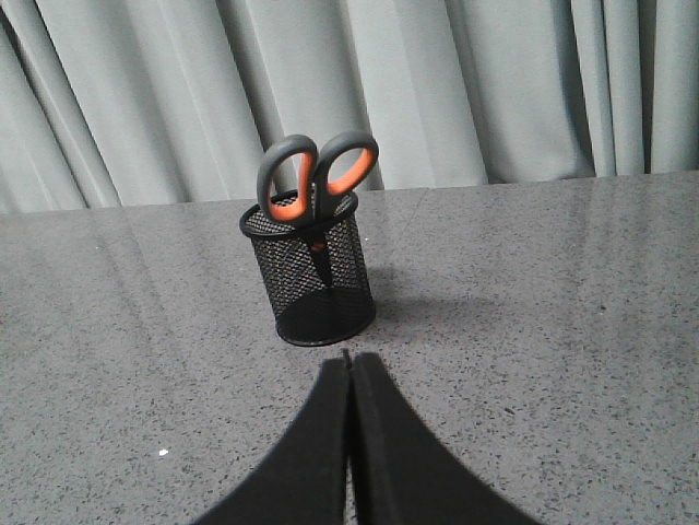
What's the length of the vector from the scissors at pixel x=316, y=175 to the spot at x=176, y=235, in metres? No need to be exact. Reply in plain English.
As the crow flies, the scissors at pixel x=316, y=175 to the spot at x=176, y=235 is 0.41 metres.

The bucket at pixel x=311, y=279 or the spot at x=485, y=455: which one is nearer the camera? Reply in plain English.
In the comparison between the bucket at pixel x=311, y=279 and the spot at x=485, y=455, the closer to the camera is the spot at x=485, y=455.

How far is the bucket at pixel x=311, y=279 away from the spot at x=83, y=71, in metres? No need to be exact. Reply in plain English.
Straight-line distance, the bucket at pixel x=311, y=279 to the spot at x=83, y=71: 0.55 metres.

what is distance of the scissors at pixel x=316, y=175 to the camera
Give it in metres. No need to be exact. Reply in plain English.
The depth of the scissors at pixel x=316, y=175 is 0.32 metres.

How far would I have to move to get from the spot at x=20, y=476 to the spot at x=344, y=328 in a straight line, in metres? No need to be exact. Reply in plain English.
The spot at x=20, y=476 and the spot at x=344, y=328 are 0.23 metres apart.

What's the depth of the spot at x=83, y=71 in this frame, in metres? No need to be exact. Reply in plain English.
Seen from the camera, the spot at x=83, y=71 lies at a depth of 0.73 metres.

